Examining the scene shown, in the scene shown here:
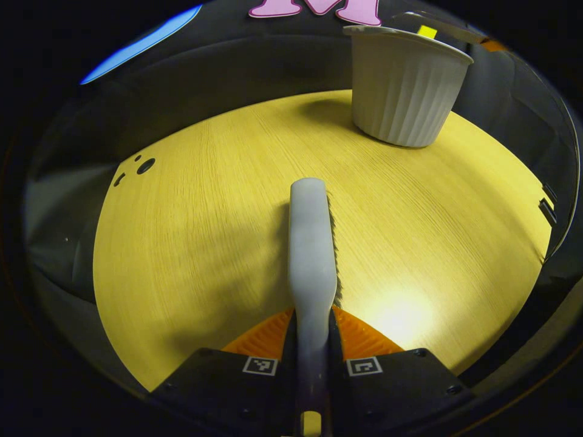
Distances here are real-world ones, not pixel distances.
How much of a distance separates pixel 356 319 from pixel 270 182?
6.33 inches

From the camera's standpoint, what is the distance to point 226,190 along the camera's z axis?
7.74 inches

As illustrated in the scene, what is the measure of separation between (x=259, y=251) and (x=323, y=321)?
84 mm

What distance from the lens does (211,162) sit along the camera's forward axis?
0.226 meters

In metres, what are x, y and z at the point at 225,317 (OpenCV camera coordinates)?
(-0.056, 0.089, 0.131)

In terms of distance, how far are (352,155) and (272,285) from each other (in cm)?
18.2

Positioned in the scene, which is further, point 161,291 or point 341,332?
point 161,291

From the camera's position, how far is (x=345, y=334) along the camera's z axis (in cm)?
8.7

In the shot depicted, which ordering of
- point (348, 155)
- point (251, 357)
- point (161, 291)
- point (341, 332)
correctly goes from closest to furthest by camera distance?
1. point (251, 357)
2. point (341, 332)
3. point (161, 291)
4. point (348, 155)

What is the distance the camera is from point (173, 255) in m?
0.163

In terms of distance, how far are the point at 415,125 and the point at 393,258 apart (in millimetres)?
183

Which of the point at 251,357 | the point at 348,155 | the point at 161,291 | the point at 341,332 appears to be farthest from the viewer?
the point at 348,155

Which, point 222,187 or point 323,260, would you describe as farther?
point 222,187

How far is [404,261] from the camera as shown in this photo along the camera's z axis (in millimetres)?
139

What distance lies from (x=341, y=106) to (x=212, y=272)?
1.125 feet

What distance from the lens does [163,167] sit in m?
0.239

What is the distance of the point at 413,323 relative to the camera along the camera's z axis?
0.110 metres

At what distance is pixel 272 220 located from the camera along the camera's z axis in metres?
0.173

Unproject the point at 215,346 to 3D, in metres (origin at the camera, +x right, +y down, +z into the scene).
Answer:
(-0.066, 0.116, 0.117)

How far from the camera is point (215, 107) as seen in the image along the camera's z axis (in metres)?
0.280

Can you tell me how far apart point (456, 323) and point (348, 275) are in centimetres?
11.9

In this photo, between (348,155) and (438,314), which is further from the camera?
(348,155)

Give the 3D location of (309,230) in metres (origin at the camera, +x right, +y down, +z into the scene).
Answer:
(0.012, 0.009, 0.126)
